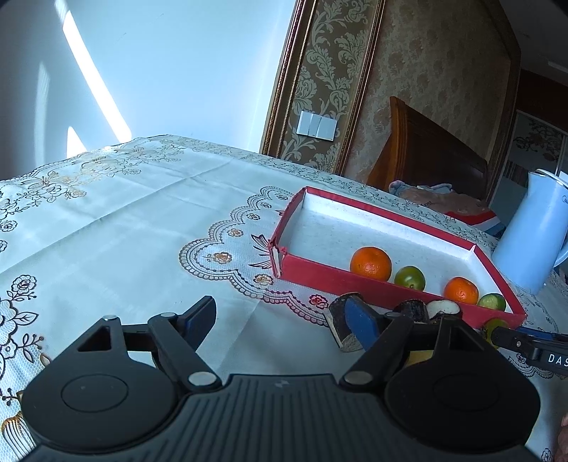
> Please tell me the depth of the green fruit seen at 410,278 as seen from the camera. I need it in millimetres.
It's 243 millimetres away.
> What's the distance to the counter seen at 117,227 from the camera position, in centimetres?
Depth: 24.7 centimetres.
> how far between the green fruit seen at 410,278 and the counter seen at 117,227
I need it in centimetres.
Looks like 31.0 centimetres.
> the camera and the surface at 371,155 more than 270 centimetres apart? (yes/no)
no
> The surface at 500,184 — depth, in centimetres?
It's about 261.4 centimetres away.
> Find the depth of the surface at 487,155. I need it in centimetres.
It's 205.3 centimetres away.
